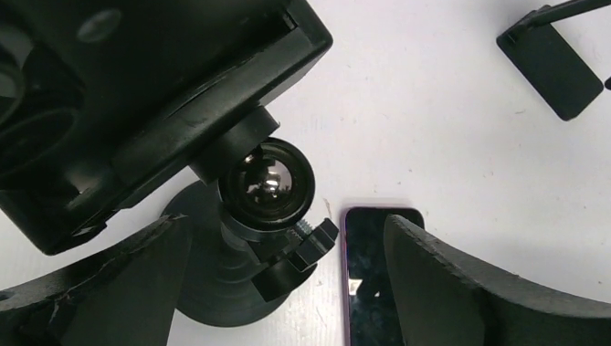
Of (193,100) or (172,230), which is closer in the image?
(193,100)

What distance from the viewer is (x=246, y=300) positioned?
276mm

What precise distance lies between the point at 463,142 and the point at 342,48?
0.471ft

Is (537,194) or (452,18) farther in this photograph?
(452,18)

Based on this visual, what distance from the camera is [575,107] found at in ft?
1.371

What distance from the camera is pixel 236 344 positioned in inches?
11.02

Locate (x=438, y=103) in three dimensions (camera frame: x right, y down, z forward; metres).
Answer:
(0.127, -0.066, 0.384)

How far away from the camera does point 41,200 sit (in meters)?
0.095

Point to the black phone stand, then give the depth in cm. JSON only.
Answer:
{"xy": [268, 182], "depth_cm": 11.5}

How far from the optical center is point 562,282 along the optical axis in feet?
1.182

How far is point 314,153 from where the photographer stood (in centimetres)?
33.7

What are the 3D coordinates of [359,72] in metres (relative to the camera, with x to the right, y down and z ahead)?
(0.049, -0.093, 0.372)

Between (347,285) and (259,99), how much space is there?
0.226 meters

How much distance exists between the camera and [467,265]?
0.314 feet

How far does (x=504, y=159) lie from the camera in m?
0.384

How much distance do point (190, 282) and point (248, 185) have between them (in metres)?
0.183

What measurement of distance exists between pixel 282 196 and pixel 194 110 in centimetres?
3.5

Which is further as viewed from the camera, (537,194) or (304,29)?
(537,194)
